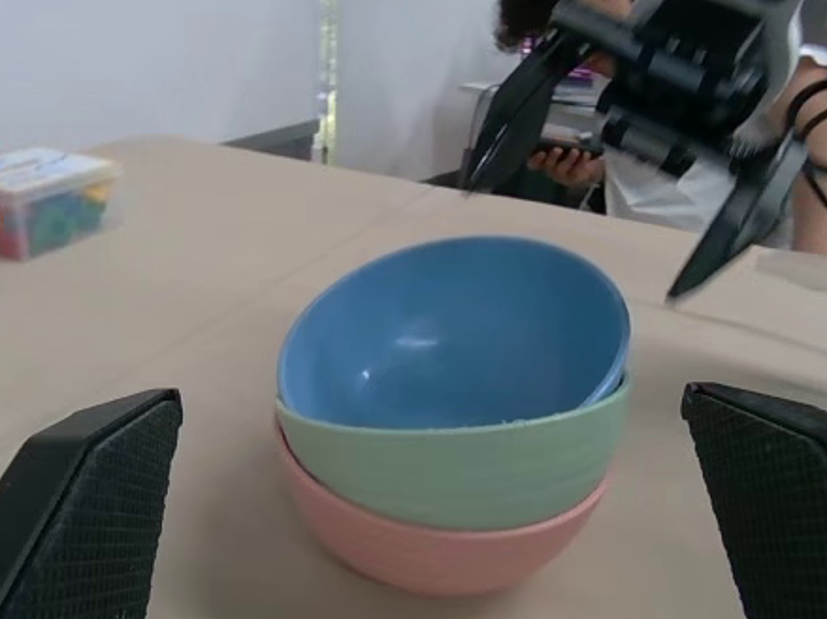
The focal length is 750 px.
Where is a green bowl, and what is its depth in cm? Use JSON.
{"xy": [449, 465], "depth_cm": 22.7}
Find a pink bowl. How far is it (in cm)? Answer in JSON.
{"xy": [434, 554], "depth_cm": 24.7}
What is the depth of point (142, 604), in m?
0.09
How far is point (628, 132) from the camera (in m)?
0.29
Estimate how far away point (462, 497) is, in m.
0.23
